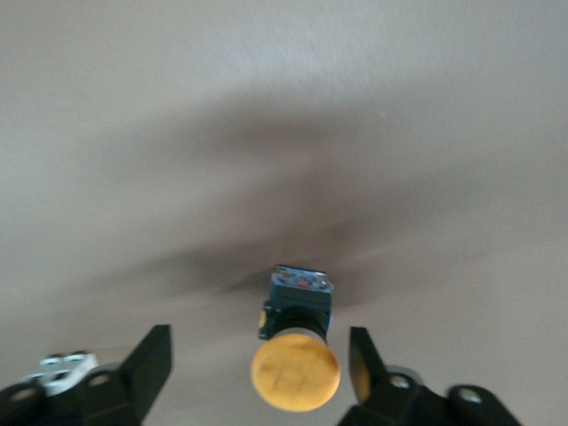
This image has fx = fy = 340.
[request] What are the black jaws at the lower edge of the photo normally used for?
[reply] They are normally used for gripping and holding objects.
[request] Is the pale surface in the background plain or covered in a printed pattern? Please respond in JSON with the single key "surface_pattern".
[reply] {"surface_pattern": "plain"}
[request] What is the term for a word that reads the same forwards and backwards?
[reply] Such a word is called a palindrome.
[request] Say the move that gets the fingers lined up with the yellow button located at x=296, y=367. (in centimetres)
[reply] right by 1.5 cm, then down by 0.3 cm
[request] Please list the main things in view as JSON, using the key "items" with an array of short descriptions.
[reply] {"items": ["black gripper jaws", "dark device with a round yellow top", "pale surface with shadows"]}
